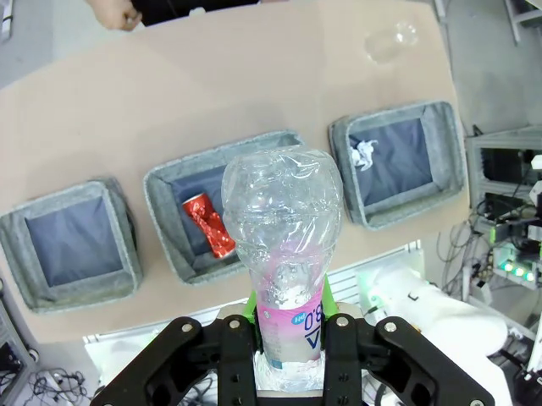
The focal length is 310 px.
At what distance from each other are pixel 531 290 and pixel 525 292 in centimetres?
14.8

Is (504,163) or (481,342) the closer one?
(481,342)

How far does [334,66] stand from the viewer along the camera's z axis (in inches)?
23.28

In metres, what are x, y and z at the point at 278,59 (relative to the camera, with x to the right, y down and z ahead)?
(0.006, -0.297, 0.566)

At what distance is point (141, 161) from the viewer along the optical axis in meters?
0.55

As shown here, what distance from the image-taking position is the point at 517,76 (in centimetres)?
178.7

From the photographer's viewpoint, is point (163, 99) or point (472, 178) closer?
point (163, 99)

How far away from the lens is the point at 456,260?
189.1cm

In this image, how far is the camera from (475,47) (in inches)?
65.32

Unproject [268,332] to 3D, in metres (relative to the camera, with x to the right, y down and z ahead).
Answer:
(-0.002, 0.049, 0.113)

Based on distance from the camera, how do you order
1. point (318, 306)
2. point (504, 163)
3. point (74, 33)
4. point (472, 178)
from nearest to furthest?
1. point (318, 306)
2. point (74, 33)
3. point (504, 163)
4. point (472, 178)

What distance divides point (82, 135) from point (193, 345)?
0.57 meters

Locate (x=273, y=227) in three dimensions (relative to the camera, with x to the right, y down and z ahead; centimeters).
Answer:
(-0.1, 0.6, 9.8)

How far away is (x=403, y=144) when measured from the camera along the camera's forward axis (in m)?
0.65

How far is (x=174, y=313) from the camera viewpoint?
0.61m

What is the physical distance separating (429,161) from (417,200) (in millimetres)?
103

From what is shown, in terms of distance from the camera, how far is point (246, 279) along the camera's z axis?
0.63 m

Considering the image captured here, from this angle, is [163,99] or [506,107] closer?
[163,99]

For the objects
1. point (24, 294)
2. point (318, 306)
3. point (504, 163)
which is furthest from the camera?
point (504, 163)

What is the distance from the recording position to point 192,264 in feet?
1.92

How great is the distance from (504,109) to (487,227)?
0.96 meters

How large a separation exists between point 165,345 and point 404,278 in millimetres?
814

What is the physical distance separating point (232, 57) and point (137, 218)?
0.37 meters
